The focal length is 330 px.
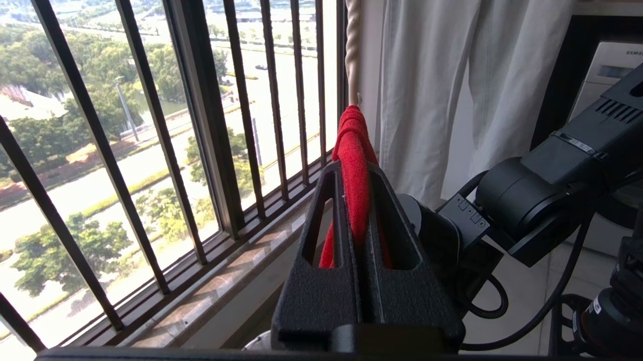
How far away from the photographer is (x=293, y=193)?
51.14 inches

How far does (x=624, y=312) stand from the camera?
47.8cm

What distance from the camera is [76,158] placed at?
653 mm

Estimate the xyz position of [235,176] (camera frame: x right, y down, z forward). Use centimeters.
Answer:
(-26.5, -1.9, 102.5)

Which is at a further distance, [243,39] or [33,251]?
[243,39]

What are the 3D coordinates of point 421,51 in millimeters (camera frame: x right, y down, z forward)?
(241, -313, 779)

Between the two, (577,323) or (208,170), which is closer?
(577,323)

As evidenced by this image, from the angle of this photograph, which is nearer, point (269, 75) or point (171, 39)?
point (171, 39)

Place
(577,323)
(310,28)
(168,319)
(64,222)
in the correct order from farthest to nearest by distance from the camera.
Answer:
(310,28)
(168,319)
(64,222)
(577,323)

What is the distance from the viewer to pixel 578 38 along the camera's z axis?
3.740 ft

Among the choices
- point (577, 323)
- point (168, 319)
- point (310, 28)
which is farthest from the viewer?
point (310, 28)

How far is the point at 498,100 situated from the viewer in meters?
0.76

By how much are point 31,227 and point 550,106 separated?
1652 millimetres

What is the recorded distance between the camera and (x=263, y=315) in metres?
1.20

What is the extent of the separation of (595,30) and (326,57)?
3.052 ft

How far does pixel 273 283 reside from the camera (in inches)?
47.30

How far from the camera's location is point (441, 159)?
867mm

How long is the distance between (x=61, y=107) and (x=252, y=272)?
688mm

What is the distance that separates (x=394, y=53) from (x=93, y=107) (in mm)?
661

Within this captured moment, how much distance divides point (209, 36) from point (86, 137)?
36.7 centimetres

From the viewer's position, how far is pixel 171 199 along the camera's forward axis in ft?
2.92

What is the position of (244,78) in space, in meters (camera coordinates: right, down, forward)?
(-0.222, -0.304, 0.960)

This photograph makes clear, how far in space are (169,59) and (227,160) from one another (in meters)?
0.31
